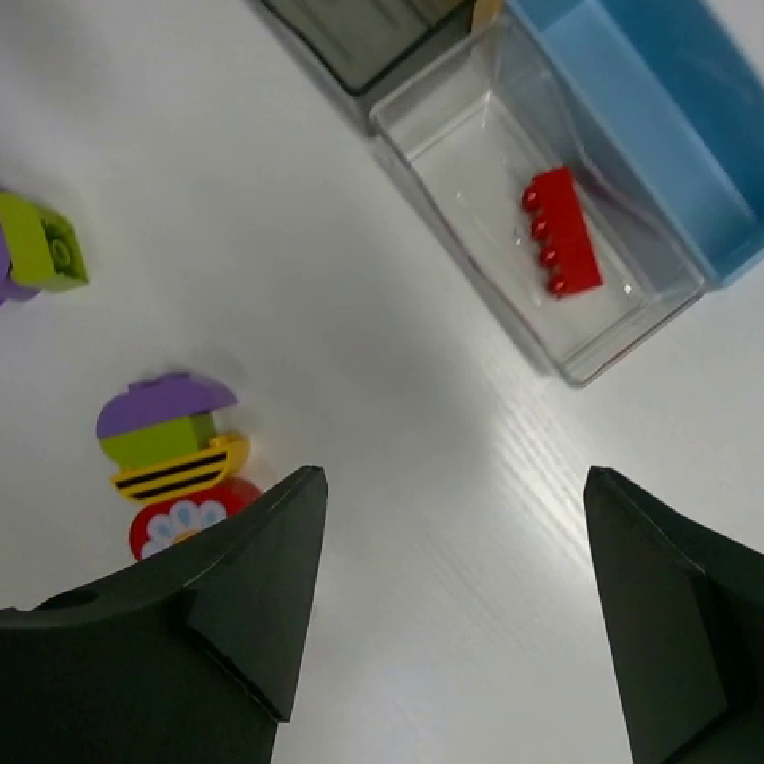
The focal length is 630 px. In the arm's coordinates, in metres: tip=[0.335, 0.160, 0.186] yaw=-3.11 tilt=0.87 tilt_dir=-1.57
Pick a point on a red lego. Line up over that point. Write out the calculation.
Red lego: pixel (553, 206)
Going straight down, the gripper lands at: (446, 433)
Gap right in the picture ~ 0.054 m
Gap up in the picture ~ 0.116 m
Picture right, in the arm's axes = (cos(yaw), sin(yaw)) = (cos(-3.11), sin(-3.11)) = (-1.000, -0.032)
Picture up, in the arm's axes = (-sin(yaw), cos(yaw)) = (0.032, -1.000)
Move = gap right * picture right + gap up * picture up = 0.054 * (-1.000, -0.032) + 0.116 * (0.032, -1.000) = (-0.050, -0.118) m
Goal = tip + move = (0.335, 0.160) + (-0.050, -0.118) = (0.285, 0.042) m
Length of the move = sqrt((-0.050)**2 + (-0.118)**2) = 0.128 m
Lined up already (within 0.02 m)? 0.128 >= 0.02, so no
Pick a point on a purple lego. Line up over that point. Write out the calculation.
Purple lego: pixel (171, 397)
Going straight down, the gripper lands at: (446, 433)
Gap right in the picture ~ -0.139 m
Gap up in the picture ~ 0.021 m
Picture right, in the arm's axes = (cos(yaw), sin(yaw)) = (cos(-3.11), sin(-3.11)) = (-1.000, -0.032)
Picture up, in the arm's axes = (-sin(yaw), cos(yaw)) = (0.032, -1.000)
Move = gap right * picture right + gap up * picture up = -0.139 * (-1.000, -0.032) + 0.021 * (0.032, -1.000) = (0.140, -0.017) m
Goal = tip + move = (0.335, 0.160) + (0.140, -0.017) = (0.475, 0.143) m
Length of the move = sqrt(0.140**2 + (-0.017)**2) = 0.141 m
Lined up already (within 0.02 m)? 0.141 >= 0.02, so no
